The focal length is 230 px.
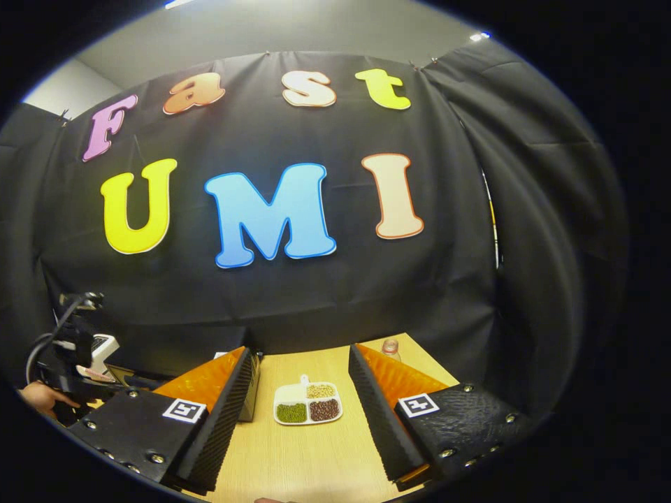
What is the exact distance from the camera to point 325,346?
672 mm

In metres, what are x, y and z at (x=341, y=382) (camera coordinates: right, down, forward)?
(0.033, 0.390, 0.500)

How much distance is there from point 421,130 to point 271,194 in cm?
61.2

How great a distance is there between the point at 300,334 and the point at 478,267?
68.5 centimetres

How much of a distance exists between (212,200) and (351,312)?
562 millimetres

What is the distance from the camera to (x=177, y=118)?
18.63 inches

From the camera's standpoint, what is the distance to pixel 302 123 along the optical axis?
58.1 cm

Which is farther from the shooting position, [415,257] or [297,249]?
[415,257]

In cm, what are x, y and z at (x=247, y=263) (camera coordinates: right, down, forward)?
(-24.0, 3.6, 58.1)

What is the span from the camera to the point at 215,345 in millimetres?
412

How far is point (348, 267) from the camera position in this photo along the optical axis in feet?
2.14

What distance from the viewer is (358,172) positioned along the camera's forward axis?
2.075ft

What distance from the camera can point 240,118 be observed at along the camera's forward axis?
531mm

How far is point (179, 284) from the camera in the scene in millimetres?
534

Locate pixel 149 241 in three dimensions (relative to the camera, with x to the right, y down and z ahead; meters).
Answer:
(-0.543, -0.039, 0.491)

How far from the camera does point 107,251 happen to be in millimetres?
443

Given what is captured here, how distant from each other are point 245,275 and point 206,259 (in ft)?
0.41

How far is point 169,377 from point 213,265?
14.70 inches

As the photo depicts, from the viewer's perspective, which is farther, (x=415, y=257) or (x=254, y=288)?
(x=415, y=257)

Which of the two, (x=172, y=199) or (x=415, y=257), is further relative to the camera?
(x=415, y=257)

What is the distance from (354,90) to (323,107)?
0.18 metres
